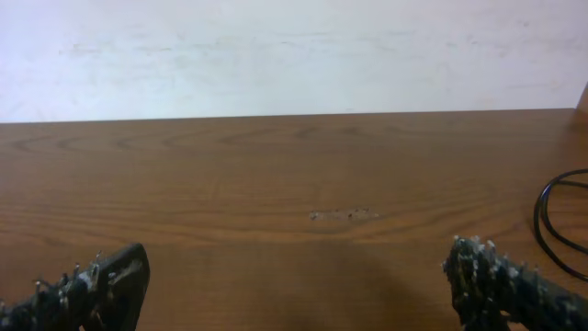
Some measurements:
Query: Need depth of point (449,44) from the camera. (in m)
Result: Around 0.542m.
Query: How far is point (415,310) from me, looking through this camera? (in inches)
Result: It's about 10.0in away.
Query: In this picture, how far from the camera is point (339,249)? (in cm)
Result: Somewhere near 31.3cm.
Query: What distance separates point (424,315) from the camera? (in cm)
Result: Depth: 24.9cm.
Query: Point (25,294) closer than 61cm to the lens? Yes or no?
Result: Yes
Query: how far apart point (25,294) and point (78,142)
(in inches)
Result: Around 13.4in.
